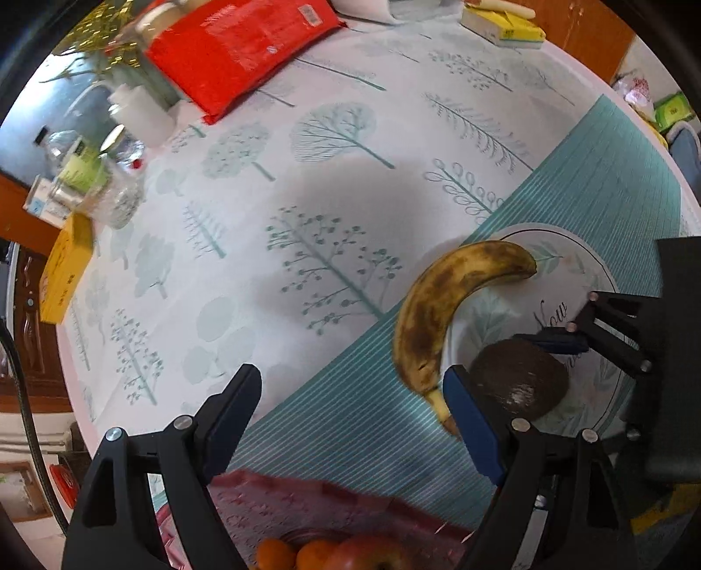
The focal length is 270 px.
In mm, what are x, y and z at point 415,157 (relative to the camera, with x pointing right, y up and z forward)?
(61, 128, 217)

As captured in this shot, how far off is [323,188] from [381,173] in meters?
0.052

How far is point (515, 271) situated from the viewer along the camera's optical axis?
164 millimetres

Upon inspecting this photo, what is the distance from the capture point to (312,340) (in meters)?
0.199

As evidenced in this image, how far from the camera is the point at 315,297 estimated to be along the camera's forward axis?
205 mm

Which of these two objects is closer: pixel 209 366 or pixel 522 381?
pixel 522 381

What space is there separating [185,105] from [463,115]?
42.8 centimetres

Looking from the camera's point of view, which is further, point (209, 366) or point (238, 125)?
point (238, 125)

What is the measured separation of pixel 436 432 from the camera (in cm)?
17.2

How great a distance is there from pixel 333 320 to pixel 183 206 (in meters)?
0.216

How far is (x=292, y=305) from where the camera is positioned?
0.206m

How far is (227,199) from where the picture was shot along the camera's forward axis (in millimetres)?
239

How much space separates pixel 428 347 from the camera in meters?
0.159

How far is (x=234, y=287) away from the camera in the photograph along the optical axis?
21.7 centimetres

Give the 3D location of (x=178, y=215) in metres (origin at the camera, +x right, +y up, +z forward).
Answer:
(-0.189, 0.091, 0.247)

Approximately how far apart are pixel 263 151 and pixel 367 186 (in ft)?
0.409

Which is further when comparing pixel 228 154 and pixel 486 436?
pixel 228 154
